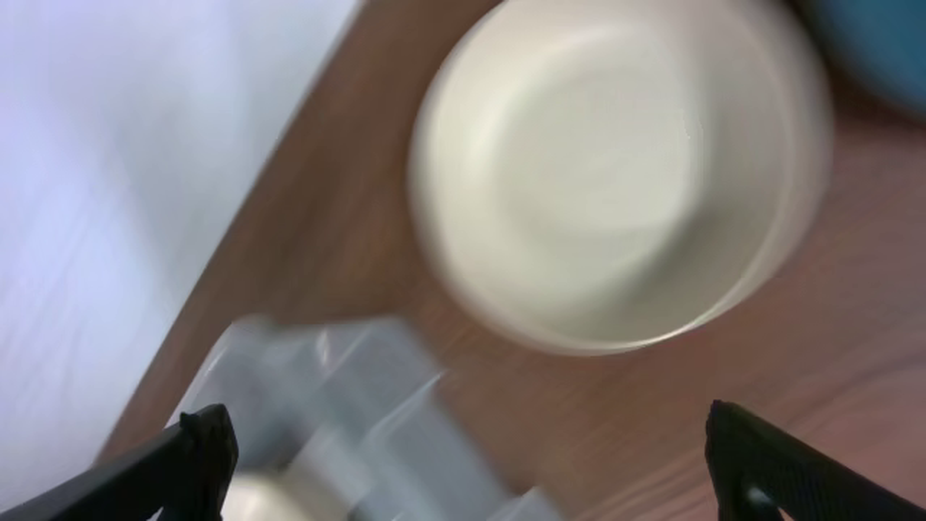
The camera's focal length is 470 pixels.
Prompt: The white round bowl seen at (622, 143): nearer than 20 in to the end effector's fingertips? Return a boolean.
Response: True

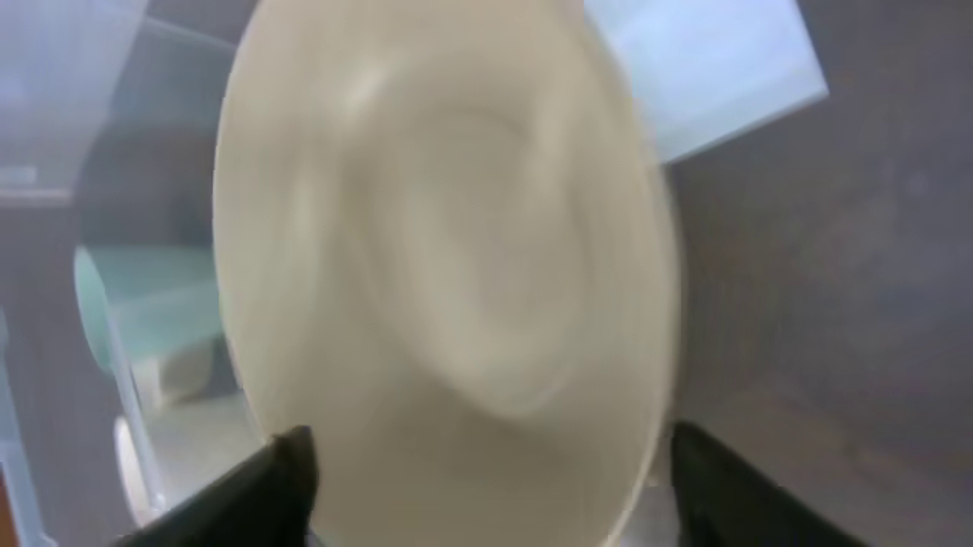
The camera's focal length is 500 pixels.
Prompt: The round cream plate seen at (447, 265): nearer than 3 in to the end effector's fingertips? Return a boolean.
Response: False

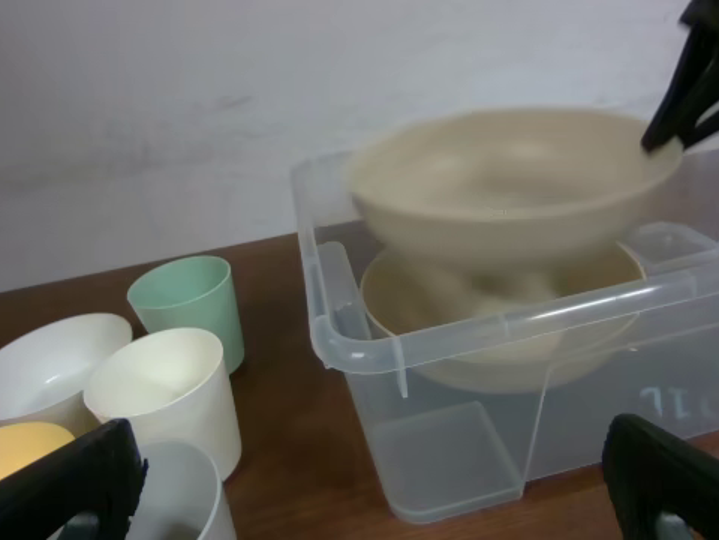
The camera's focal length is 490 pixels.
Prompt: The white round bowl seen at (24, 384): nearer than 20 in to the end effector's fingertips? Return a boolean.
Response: True

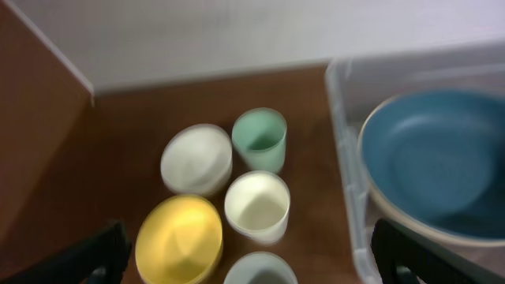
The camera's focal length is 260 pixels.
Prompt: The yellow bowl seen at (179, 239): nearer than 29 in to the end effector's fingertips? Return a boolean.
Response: True

